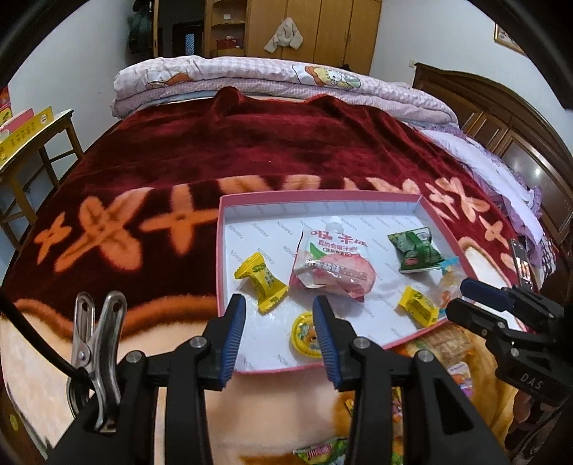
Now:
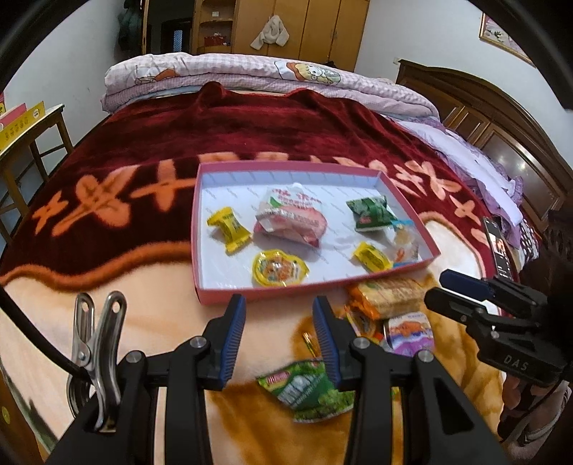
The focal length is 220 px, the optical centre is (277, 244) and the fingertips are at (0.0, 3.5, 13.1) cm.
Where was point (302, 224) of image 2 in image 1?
[348, 279]
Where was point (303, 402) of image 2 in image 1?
out of view
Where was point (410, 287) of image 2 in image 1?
[455, 338]
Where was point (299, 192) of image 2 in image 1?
[340, 232]
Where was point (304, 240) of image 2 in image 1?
[349, 295]
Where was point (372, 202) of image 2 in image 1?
[419, 240]
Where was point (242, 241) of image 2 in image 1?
[277, 297]
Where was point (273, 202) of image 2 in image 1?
[314, 251]
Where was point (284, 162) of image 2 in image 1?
[319, 191]
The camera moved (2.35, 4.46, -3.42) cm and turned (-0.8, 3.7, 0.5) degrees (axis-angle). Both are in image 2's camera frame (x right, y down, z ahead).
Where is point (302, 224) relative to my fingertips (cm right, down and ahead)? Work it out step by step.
Same point in image 1: (348, 279)
Lens distortion: small
Corrected for the turn = (348, 279) rotated by (0.8, -3.7, -0.5) degrees = (333, 275)
Parallax in y = 275 − 224 = 51 px
Pixels from centre = 275 − 244 = 31 px
Depth = (focal length × move down − pixels from centre × move ahead) ÷ parallax = (220 × 4.46 − 31 × (-3.42)) ÷ 51 = (981.2 − (-106.02)) ÷ 51 = 1087.22 ÷ 51 = 21.3 cm
Right of the camera = (x − centre x) × depth ÷ focal length = (302 − 277) × 21.3 ÷ 220 = 2.4 cm
Down from the camera = (y − centre y) × depth ÷ focal length = (224 − 244) × 21.3 ÷ 220 = -1.9 cm
From the fingertips = (right, down, depth) − fingertips = (2.4, -1.9, 21.3) − (0.0, 3.5, 13.1) = (2.4, -5.4, 8.2) cm
Is that point where the fingertips would close? no
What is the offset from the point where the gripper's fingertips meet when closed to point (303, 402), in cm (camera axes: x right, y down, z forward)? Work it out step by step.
Same point in image 1: out of view, so can't triangulate
Depth ≈ 11.3 cm
Right of the camera ≈ 1.7 cm
Down from the camera ≈ 10.1 cm
From the fingertips = (right, down, depth) − fingertips = (1.7, 10.1, 11.3) − (0.0, 3.5, 13.1) = (1.7, 6.6, -1.8) cm
Is that point where the fingertips would close? no
